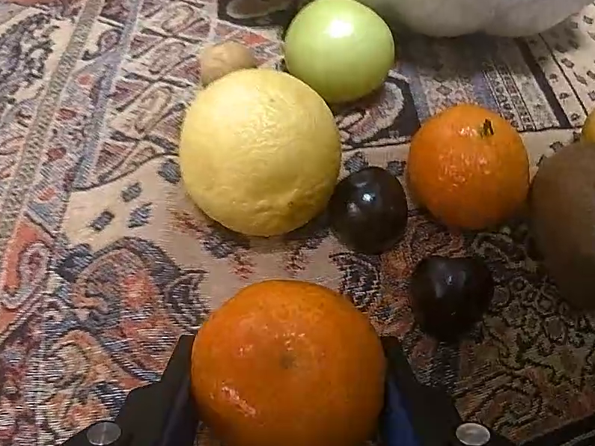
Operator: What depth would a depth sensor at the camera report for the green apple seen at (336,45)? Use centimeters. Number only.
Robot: 17.7
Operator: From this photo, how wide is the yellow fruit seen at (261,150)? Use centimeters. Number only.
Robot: 5.1
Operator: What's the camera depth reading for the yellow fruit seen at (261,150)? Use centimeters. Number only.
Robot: 13.1
